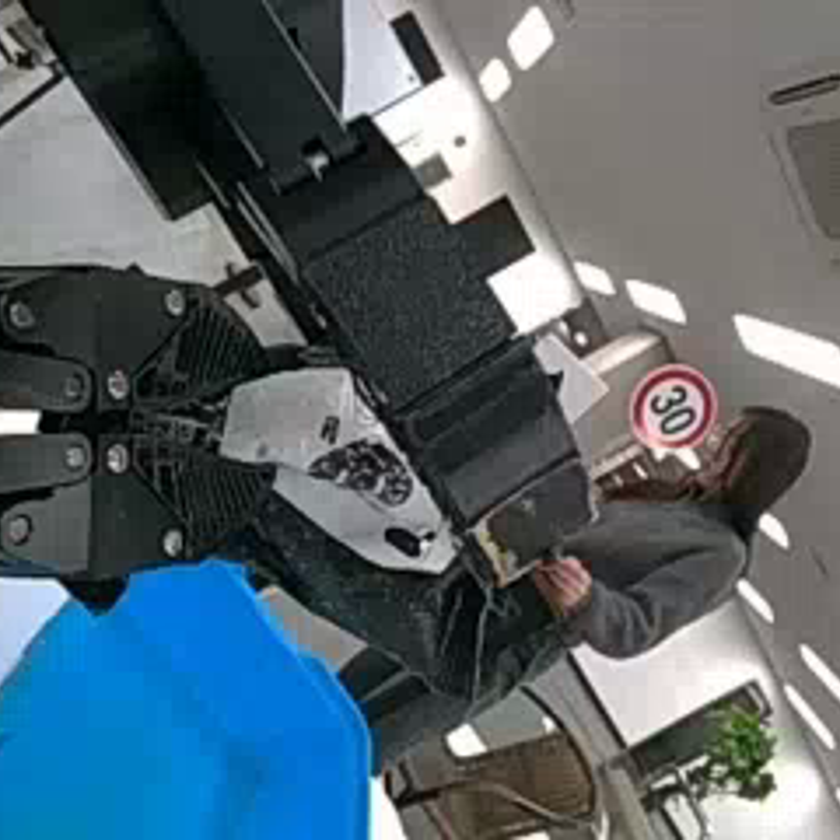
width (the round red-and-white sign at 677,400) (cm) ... 44
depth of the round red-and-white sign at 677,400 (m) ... 3.97
